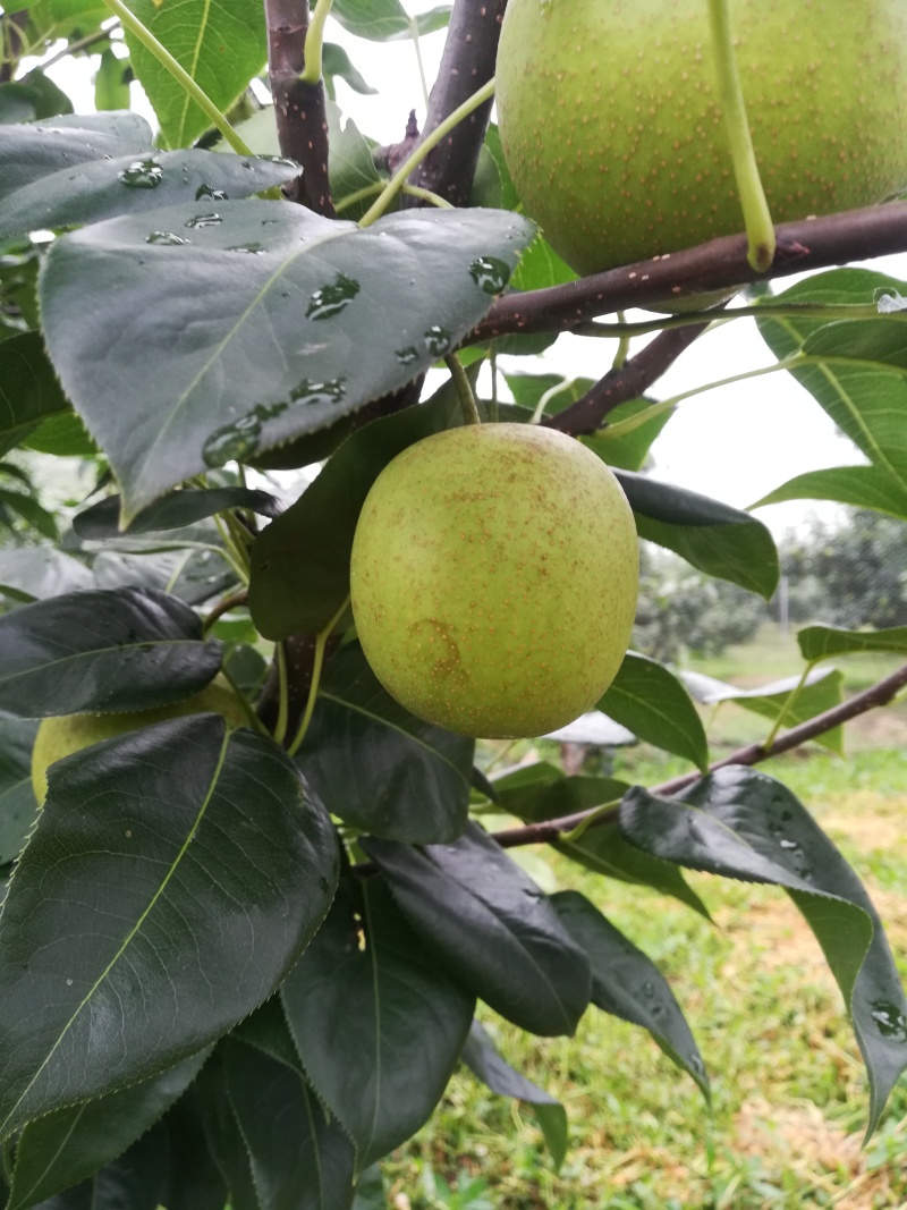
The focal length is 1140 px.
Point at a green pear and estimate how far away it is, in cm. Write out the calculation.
Position in the image: (496, 578)
Edges: (493, 736), (501, 423)
Size in pixels = sqrt((501 - 493)^2 + (736 - 423)^2) = 313 px
True size: about 8.0 cm
Depth = focal length * true size / size in pixels = 1140 * 8.0 / 313 = 29.1 cm
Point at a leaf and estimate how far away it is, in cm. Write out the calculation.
Position in the image: (234, 343)
Edges: (59, 372), (517, 255)
Size in pixels = sqrt((517 - 59)^2 + (372 - 255)^2) = 473 px
True size: about 8.7 cm
Depth = focal length * true size / size in pixels = 1140 * 8.7 / 473 = 21.0 cm
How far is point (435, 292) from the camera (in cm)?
22.3
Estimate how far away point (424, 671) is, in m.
0.30
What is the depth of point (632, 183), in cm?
28.8
